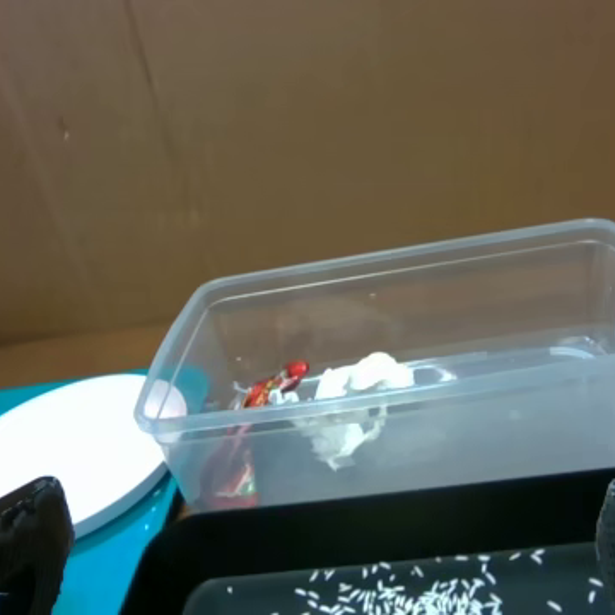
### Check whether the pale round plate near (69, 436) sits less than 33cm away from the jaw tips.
No.

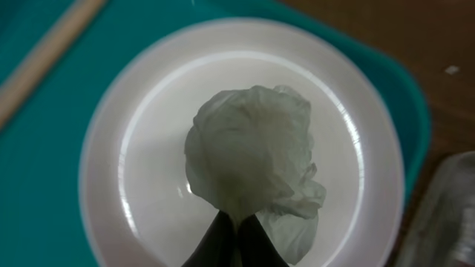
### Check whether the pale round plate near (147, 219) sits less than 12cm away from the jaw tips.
Yes.

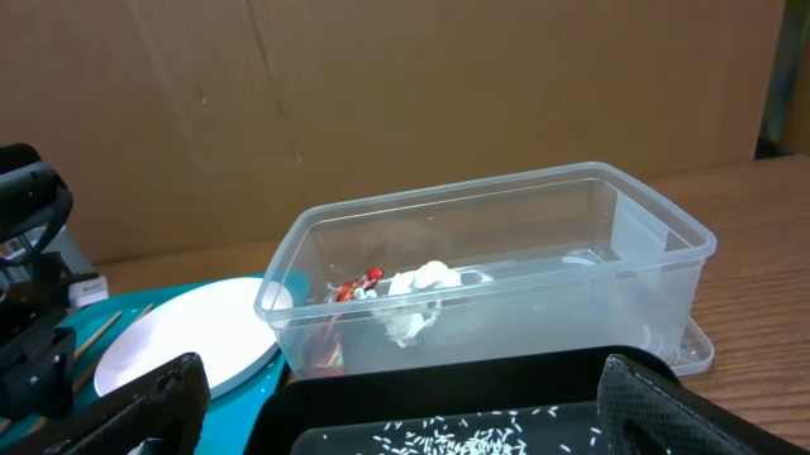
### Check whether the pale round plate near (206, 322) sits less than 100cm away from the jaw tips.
Yes.

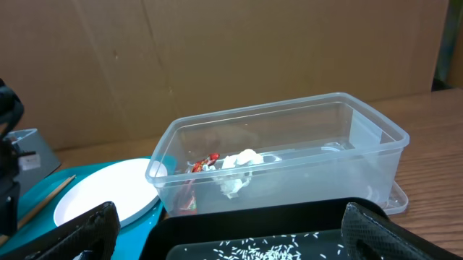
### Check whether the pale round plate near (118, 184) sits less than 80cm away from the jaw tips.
Yes.

